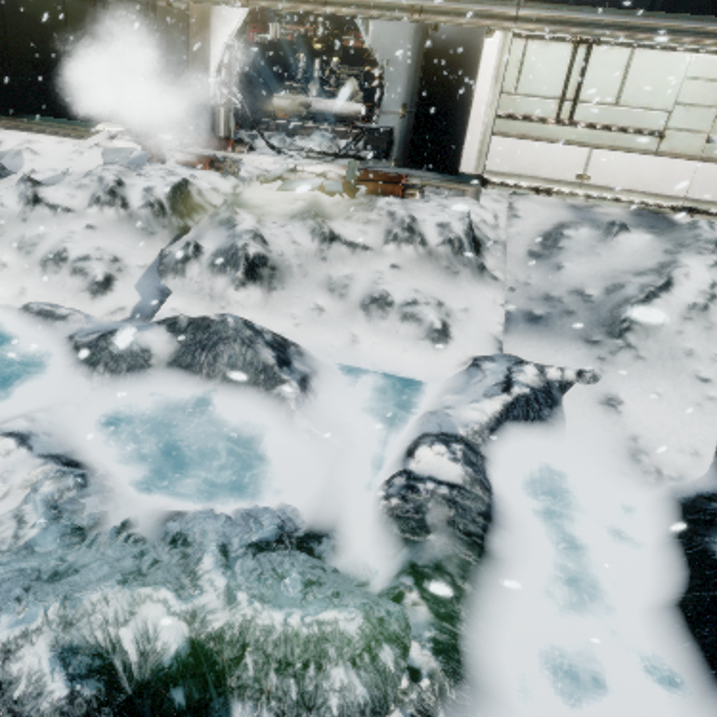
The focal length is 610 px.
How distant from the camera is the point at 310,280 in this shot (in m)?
9.06

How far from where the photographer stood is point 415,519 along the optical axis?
591 cm

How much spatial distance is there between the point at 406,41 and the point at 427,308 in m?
5.58

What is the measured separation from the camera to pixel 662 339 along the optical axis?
864 centimetres

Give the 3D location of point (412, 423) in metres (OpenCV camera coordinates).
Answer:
(0.59, 0.72, 7.42)

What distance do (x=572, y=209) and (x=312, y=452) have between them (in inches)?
305

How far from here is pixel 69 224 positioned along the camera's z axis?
9.23m

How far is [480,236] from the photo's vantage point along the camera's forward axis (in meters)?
10.5

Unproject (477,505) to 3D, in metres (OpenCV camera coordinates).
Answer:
(1.08, 1.36, 6.15)

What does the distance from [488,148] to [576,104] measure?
5.57ft

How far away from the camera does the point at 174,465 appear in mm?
6592

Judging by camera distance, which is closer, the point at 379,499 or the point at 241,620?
the point at 241,620

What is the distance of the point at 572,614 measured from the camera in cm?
583

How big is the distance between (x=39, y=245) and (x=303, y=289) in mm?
4194

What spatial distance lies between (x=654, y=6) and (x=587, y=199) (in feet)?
25.5

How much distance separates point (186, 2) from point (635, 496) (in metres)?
11.7

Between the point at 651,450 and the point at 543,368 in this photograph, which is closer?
the point at 651,450

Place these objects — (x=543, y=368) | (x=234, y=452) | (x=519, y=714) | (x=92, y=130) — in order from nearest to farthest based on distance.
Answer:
(x=519, y=714) → (x=234, y=452) → (x=543, y=368) → (x=92, y=130)

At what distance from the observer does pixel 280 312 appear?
871cm

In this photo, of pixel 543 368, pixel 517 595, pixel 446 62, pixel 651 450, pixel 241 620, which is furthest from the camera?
pixel 446 62

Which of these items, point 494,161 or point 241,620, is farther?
point 494,161

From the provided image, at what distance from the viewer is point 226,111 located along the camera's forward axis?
12.5 m

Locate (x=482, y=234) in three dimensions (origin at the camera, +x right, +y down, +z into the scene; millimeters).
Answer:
(2076, -2173, 10587)
